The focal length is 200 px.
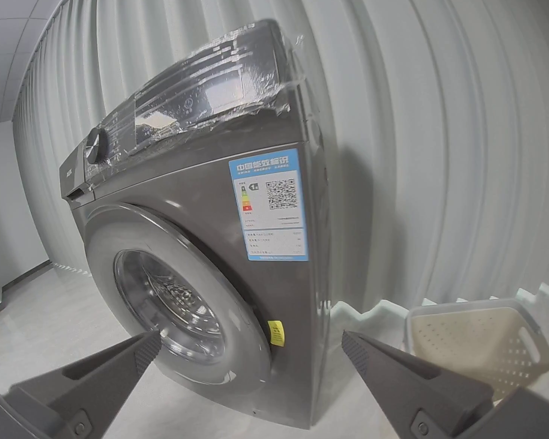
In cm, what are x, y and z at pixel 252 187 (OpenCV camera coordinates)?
(-2.0, -3.1, 18.7)

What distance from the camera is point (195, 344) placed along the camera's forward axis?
1.315ft

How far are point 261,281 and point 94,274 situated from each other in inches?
17.17

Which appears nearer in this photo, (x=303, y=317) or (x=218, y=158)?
(x=218, y=158)

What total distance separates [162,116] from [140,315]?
1.587 ft

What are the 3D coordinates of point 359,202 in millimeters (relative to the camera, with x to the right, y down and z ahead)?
(305, -63, 680)

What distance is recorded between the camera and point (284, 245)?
200 mm

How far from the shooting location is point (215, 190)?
7.88 inches

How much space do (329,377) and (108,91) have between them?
1730mm

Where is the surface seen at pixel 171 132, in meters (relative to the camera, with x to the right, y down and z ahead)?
(-0.104, -0.094, 0.179)

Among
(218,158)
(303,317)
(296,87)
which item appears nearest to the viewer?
(296,87)

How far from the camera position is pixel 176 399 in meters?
0.477

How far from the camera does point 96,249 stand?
1.022 feet

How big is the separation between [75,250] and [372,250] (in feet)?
8.765

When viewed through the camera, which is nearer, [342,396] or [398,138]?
[342,396]

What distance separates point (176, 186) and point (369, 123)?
0.621 metres

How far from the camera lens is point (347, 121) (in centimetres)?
61.8

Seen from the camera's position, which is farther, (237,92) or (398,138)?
(398,138)

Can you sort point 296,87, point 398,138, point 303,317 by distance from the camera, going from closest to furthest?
1. point 296,87
2. point 303,317
3. point 398,138

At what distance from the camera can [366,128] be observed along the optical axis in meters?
0.588

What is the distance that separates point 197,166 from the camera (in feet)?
0.641

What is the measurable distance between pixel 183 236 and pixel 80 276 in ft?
8.425

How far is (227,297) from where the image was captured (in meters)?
0.239
